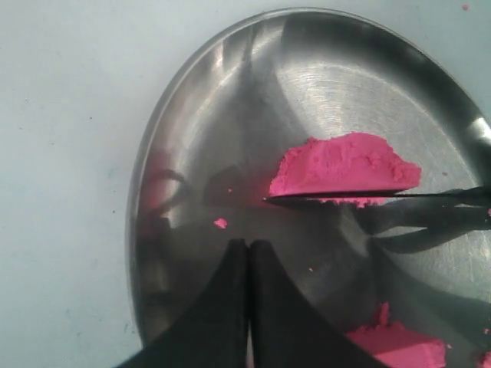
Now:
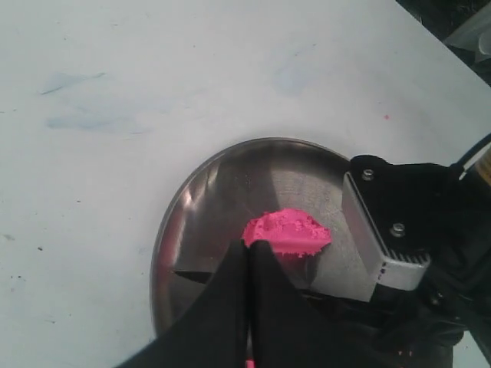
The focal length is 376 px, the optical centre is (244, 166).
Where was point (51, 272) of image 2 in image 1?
out of view
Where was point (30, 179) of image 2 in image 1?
out of view
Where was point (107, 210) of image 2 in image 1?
[55, 99]
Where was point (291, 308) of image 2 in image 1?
on the gripper
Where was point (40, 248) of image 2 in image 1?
out of view
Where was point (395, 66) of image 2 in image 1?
out of view
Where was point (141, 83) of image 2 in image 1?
out of view
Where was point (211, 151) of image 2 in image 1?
[229, 22]
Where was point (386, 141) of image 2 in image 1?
[464, 41]
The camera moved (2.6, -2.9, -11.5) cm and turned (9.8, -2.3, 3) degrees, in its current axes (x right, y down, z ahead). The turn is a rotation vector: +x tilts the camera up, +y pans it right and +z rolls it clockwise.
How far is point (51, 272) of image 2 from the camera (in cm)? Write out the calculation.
Match in image 1: out of view, so can't triangulate
Depth by eye ~ 25.3 cm
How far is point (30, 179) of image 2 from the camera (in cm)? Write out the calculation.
Match in image 1: out of view, so can't triangulate
Depth by eye ~ 27.9 cm
